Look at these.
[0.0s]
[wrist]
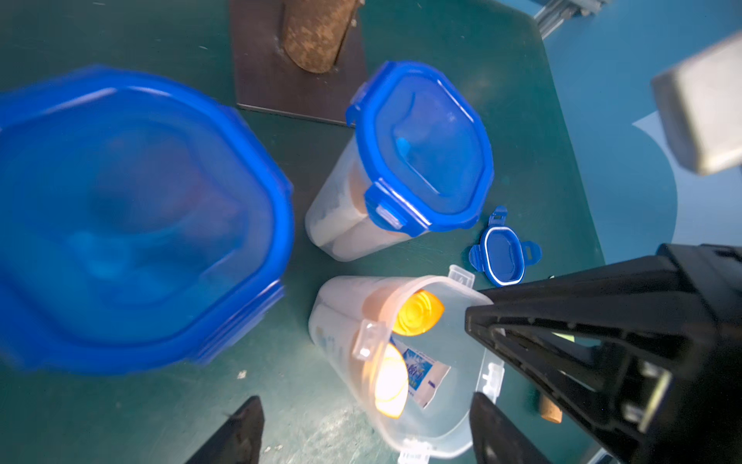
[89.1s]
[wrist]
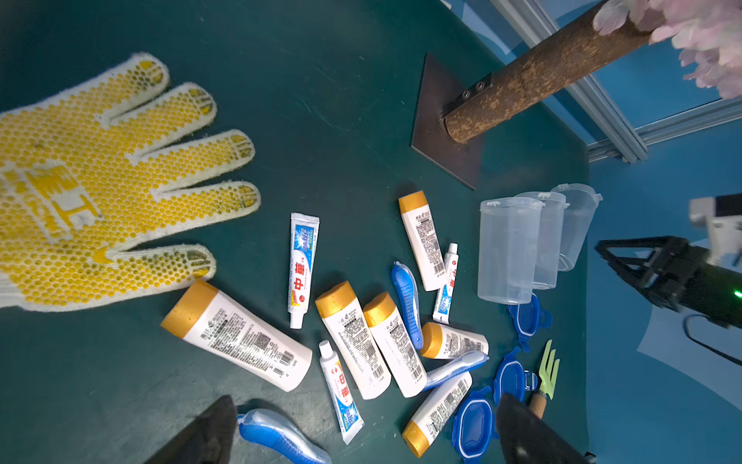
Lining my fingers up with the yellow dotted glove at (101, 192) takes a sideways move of 7 inches left.
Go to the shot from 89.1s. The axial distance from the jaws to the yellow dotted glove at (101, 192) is 5 inches.
